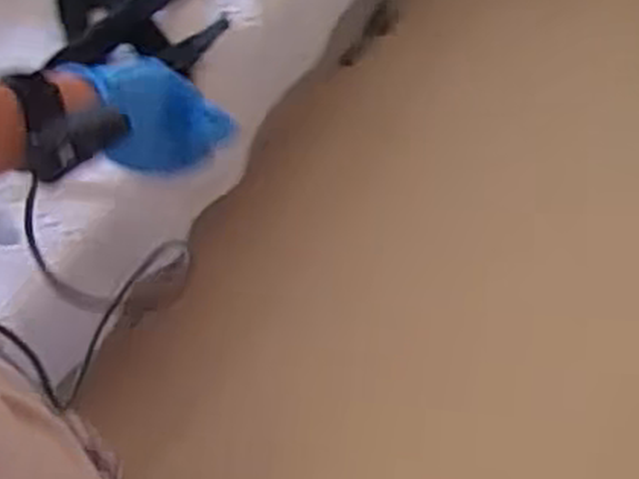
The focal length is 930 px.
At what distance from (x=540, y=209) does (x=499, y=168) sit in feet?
0.330

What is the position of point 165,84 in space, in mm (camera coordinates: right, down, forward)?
(-117, -118, 697)

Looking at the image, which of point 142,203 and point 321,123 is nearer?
point 142,203

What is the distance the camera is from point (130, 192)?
3.541ft

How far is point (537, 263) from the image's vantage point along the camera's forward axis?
5.441 feet

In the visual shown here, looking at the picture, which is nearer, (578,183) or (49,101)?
(49,101)

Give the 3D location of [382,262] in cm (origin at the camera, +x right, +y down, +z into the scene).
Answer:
(11.1, 3.9, 166.4)

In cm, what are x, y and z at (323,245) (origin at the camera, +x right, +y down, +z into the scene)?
(0.6, 1.0, 164.8)

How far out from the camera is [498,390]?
1.644 metres

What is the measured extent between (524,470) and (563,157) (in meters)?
0.537

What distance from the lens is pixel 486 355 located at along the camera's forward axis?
165.8 cm

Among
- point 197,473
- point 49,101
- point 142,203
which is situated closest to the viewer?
point 49,101

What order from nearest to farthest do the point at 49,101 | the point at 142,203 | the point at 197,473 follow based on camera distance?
the point at 49,101
the point at 142,203
the point at 197,473

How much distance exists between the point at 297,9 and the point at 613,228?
0.740 m

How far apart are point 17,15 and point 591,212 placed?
3.298ft

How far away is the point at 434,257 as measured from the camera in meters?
1.667

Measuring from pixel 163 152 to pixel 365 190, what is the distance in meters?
0.943

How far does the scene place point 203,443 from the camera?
5.098 ft

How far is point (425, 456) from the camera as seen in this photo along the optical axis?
5.325ft

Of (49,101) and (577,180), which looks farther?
(577,180)

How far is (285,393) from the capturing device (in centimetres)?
160.7

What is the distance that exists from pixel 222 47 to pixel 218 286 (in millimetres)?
584

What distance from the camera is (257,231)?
5.367 ft
